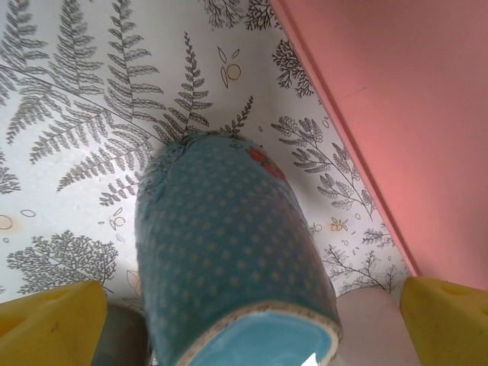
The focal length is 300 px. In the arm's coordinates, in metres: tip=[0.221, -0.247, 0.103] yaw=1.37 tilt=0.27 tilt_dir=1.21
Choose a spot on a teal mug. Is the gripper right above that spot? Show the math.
Teal mug: at (238, 291)
Where the gripper would land: (252, 292)
Offset right in the picture ≈ -0.007 m
Offset up in the picture ≈ 0.012 m
Picture right, in the arm's axes = (cos(yaw), sin(yaw)) = (cos(1.37), sin(1.37)) = (0.199, 0.980)
Picture up, in the arm's axes = (-sin(yaw), cos(yaw)) = (-0.980, 0.199)
Move = offset right × picture right + offset up × picture up = -0.007 × (0.199, 0.980) + 0.012 × (-0.980, 0.199) = (-0.013, -0.004) m
Goal = tip + move = (0.221, -0.247) + (-0.013, -0.004) = (0.208, -0.251) m
Length of the move = √((-0.013)² + (-0.004)²) = 0.014 m
Lined up (within 0.02 m)? 0.014 < 0.02, so yes
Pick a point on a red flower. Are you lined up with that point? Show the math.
Red flower: at (256, 154)
Where the gripper would land: (252, 292)
Offset right in the picture ≈ 0.021 m
Offset up in the picture ≈ 0.019 m
Picture right, in the arm's axes = (cos(yaw), sin(yaw)) = (cos(1.37), sin(1.37)) = (0.199, 0.980)
Picture up, in the arm's axes = (-sin(yaw), cos(yaw)) = (-0.980, 0.199)
Move = offset right × picture right + offset up × picture up = 0.021 × (0.199, 0.980) + 0.019 × (-0.980, 0.199) = (-0.014, 0.024) m
Goal = tip + move = (0.221, -0.247) + (-0.014, 0.024) = (0.207, -0.223) m
Length of the move = √((-0.014)² + 0.024²) = 0.028 m
Lined up (within 0.02 m)? 0.028 ≥ 0.02, so no
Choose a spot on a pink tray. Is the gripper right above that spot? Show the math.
Pink tray: at (397, 69)
Where the gripper would land: (252, 292)
Offset right in the picture ≈ 0.109 m
Offset up in the picture ≈ 0.051 m
Picture right, in the arm's axes = (cos(yaw), sin(yaw)) = (cos(1.37), sin(1.37)) = (0.199, 0.980)
Picture up, in the arm's axes = (-sin(yaw), cos(yaw)) = (-0.980, 0.199)
Move = offset right × picture right + offset up × picture up = 0.109 × (0.199, 0.980) + 0.051 × (-0.980, 0.199) = (-0.028, 0.117) m
Goal = tip + move = (0.221, -0.247) + (-0.028, 0.117) = (0.193, -0.130) m
Length of the move = √((-0.028)² + 0.117²) = 0.120 m
Lined up (within 0.02 m)? 0.120 ≥ 0.02, so no
